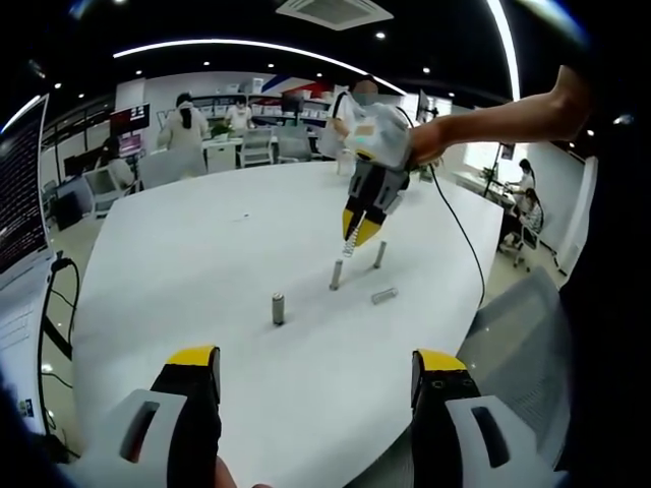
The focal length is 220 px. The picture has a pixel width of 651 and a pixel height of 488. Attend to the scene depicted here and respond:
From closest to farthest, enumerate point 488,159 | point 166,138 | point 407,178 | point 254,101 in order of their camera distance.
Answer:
point 407,178 → point 166,138 → point 488,159 → point 254,101

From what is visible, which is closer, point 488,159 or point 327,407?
point 327,407

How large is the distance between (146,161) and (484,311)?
5.083ft

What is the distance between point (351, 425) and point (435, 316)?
0.784 feet

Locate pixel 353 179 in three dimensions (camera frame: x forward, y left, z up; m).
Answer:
(0.310, -0.051, 0.112)

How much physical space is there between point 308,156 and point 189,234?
2.13 m

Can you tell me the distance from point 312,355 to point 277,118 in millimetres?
6028

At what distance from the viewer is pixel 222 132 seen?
112.94 inches

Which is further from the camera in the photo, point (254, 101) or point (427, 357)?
point (254, 101)

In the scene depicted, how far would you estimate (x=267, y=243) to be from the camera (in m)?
0.47

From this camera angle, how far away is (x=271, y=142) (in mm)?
2783

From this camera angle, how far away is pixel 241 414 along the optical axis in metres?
0.18

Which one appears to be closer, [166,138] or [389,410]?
[389,410]

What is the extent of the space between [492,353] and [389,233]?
1.348 feet

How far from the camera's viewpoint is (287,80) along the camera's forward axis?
4523 millimetres

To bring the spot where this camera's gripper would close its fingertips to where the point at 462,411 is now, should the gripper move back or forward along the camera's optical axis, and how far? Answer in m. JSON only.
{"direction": "back", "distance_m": 0.068}

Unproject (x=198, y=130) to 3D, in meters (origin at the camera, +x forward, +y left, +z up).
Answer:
(1.859, 1.372, 1.393)

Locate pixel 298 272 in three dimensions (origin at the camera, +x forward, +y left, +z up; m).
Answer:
(0.395, 0.040, -0.036)

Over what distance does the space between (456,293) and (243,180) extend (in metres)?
0.90

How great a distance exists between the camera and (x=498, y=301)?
302 mm

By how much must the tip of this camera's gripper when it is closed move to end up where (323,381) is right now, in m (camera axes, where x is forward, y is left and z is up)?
(0.112, -0.001, -0.096)

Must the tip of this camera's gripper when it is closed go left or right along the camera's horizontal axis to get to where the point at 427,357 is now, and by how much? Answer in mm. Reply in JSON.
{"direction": "right", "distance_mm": 52}

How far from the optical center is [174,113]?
1.57m

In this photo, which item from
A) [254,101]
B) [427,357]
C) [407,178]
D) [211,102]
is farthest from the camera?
[254,101]

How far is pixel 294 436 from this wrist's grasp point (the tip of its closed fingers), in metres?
0.15

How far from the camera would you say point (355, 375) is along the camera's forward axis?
23.7 cm

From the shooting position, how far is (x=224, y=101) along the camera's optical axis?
3.99 meters
